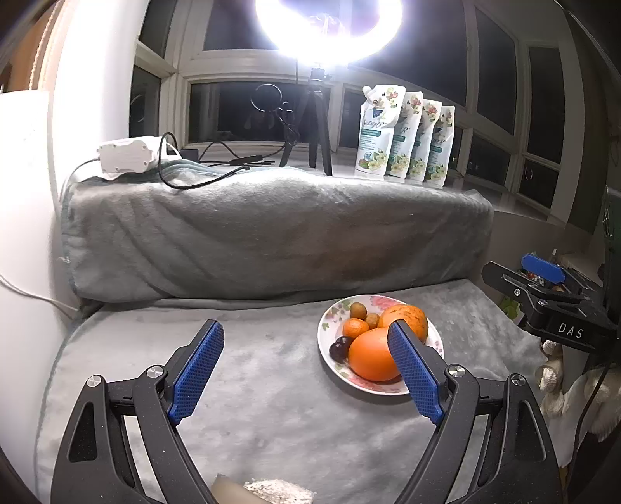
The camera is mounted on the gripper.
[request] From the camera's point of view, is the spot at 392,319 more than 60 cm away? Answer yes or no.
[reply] no
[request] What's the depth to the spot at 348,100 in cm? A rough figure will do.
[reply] 94
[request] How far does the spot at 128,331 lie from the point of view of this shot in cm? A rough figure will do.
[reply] 28
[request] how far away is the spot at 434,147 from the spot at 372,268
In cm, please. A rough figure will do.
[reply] 40
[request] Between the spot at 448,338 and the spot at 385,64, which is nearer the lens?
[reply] spot at 448,338
